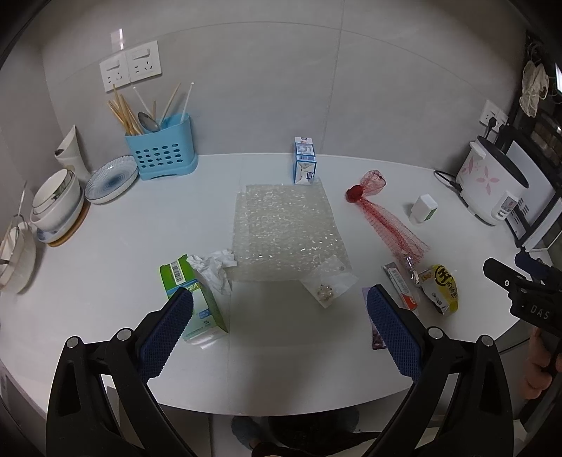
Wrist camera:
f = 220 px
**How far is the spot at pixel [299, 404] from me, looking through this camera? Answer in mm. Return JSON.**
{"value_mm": 213}

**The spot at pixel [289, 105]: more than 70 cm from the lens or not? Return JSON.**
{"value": false}

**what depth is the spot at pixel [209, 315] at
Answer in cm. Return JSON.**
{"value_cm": 23.9}

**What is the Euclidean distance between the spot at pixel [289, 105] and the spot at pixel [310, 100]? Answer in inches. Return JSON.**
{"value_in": 2.0}

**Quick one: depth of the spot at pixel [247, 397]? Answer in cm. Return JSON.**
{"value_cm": 21.7}

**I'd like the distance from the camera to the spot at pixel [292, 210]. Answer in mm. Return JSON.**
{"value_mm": 416}

